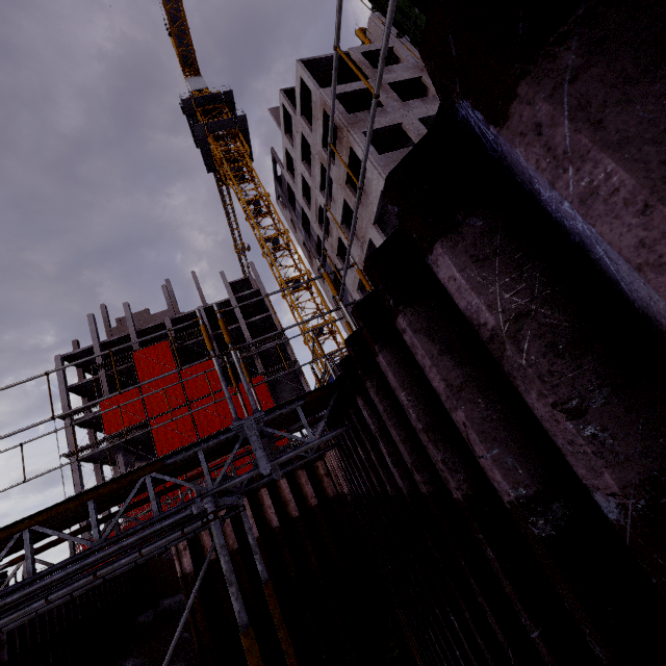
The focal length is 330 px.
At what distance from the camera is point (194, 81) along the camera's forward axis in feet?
130

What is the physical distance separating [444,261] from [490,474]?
897 mm

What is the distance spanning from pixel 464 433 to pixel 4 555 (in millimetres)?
3819

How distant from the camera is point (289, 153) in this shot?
33.8m

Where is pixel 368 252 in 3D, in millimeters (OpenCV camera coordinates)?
(2643, -5937, 24516)

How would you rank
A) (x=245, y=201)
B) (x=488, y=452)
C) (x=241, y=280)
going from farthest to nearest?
(x=241, y=280) → (x=245, y=201) → (x=488, y=452)

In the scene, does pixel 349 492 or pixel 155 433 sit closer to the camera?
pixel 349 492

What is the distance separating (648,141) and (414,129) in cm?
2400

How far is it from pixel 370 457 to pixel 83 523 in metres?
39.3

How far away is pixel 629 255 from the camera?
63 centimetres

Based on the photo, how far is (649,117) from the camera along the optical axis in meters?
0.57

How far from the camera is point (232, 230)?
2539 inches

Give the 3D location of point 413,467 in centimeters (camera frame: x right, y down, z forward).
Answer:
(54, 91, 225)

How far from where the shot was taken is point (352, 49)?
24.1 meters

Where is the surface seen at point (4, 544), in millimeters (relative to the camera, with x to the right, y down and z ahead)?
(-3333, 2150, 3381)

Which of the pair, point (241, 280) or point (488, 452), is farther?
point (241, 280)

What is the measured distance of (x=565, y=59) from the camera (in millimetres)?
645

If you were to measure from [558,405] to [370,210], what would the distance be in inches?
866

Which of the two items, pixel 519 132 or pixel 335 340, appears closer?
pixel 519 132

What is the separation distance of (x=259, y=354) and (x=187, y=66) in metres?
35.2

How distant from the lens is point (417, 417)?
1.88 metres

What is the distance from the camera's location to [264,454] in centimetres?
321

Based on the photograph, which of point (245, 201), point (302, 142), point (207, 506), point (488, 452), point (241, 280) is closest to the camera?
point (488, 452)
